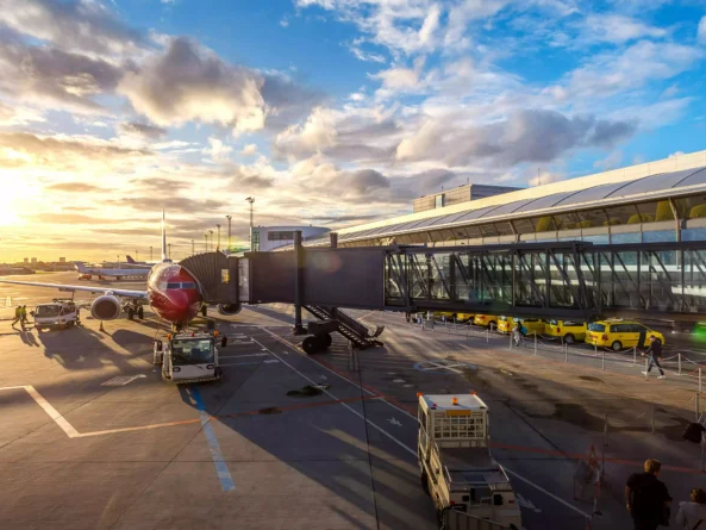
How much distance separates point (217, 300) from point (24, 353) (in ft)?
45.0

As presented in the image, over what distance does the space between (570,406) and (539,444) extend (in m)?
5.06

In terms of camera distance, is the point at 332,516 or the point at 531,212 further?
the point at 531,212

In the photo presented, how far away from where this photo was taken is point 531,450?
46.9 ft

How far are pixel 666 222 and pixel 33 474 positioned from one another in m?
37.7

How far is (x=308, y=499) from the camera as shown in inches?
444

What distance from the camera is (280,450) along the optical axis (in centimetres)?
1431

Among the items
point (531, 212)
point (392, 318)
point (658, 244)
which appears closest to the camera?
point (658, 244)

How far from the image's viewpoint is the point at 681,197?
28876mm

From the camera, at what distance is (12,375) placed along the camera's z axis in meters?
24.2

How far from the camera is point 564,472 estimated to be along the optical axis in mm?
12857

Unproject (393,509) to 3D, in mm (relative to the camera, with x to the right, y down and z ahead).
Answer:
(1009, 6126, 10854)

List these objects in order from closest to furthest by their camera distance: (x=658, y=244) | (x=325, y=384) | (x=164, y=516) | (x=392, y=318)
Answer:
(x=164, y=516), (x=658, y=244), (x=325, y=384), (x=392, y=318)

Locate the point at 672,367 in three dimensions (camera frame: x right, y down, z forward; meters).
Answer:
(19.01, 6.12, 26.12)

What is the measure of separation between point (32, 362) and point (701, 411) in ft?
119

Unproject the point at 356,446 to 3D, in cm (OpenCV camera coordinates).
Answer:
(11, 617, 1470)

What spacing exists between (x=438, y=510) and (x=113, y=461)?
10184 millimetres

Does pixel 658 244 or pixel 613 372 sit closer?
pixel 658 244

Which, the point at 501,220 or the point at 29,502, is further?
the point at 501,220

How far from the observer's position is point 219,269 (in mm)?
35862

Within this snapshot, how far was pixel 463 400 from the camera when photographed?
39.3 feet

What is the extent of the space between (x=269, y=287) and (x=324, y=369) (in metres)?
10.4

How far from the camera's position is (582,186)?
159ft
